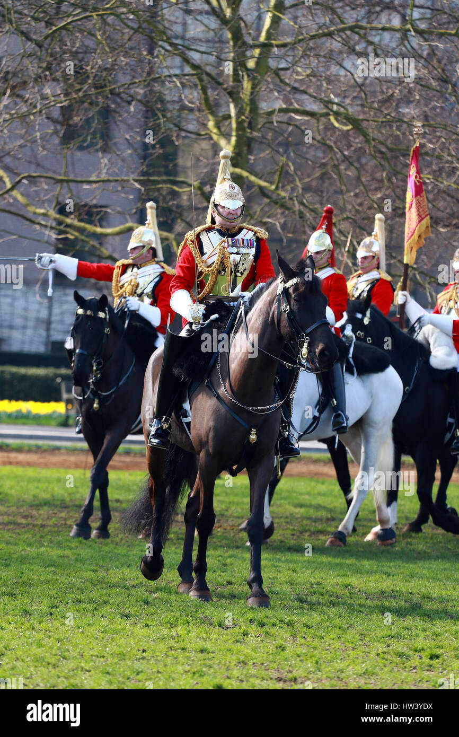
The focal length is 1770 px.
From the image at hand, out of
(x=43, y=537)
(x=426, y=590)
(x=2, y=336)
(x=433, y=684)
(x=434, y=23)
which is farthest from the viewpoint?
(x=2, y=336)

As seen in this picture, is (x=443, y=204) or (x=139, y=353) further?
(x=443, y=204)

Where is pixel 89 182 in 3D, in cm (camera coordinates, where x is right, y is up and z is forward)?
(-204, 272, 2591)

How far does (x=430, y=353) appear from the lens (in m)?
20.5

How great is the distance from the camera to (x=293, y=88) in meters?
24.7

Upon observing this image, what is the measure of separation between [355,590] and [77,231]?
59.1ft

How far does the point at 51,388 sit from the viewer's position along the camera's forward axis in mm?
46469

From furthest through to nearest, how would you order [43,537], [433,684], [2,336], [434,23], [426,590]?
[2,336] → [434,23] → [43,537] → [426,590] → [433,684]

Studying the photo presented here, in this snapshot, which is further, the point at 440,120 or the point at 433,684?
the point at 440,120

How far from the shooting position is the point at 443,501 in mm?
21234

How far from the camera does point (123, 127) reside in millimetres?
38500

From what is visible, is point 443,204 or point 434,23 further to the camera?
point 443,204

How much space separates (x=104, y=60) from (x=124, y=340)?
261 inches

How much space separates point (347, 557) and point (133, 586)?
387 cm

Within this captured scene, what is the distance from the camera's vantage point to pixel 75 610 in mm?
12023

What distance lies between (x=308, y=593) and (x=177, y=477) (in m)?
1.55

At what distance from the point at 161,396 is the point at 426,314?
6669 millimetres

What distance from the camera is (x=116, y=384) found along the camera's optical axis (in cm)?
1891

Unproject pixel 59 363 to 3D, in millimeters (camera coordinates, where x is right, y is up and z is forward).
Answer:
(-4975, 147, 51906)

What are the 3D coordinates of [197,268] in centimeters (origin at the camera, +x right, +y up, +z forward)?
(-24, 74, 1312)

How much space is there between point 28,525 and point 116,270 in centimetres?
322

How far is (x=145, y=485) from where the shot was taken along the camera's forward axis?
15.3 metres

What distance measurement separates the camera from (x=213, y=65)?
27.0 metres
